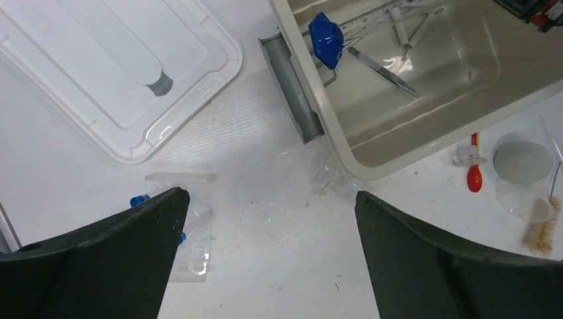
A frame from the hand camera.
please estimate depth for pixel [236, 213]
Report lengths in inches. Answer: I'd say 15.5 inches.
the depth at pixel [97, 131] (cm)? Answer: I'd say 36.3 centimetres.
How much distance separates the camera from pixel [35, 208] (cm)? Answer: That's 36.4 centimetres.
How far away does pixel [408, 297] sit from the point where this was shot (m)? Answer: About 0.086 metres.
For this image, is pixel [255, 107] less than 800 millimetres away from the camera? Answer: yes
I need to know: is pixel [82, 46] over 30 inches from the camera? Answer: no
